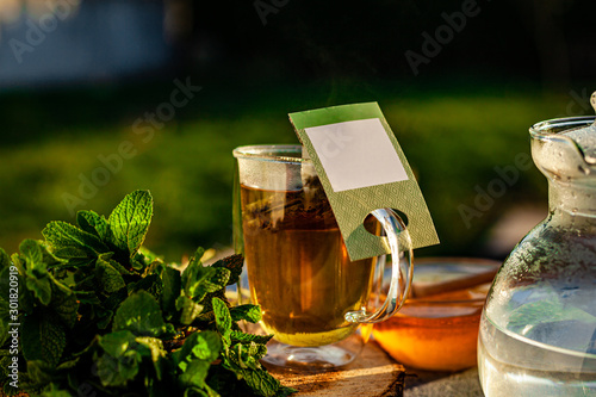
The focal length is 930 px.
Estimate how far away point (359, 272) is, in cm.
52.8
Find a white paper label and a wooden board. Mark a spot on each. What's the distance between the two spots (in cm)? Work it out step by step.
White paper label: at (357, 154), depth ≈ 50.2 cm
Wooden board: at (351, 377), depth ≈ 51.7 cm
Difference in the image plane ≈ 12.3 cm
Depth difference = 51.7 - 50.2 = 1.5 cm
Total distance = √(difference in the image plane² + depth difference²) = √(12.3² + 1.5²) = 12.4 cm
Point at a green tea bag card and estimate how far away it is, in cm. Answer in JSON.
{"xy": [362, 173], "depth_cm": 49.6}
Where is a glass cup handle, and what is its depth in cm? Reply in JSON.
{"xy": [396, 270], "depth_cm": 48.8}
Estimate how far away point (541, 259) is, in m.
0.447
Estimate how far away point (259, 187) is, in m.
0.516
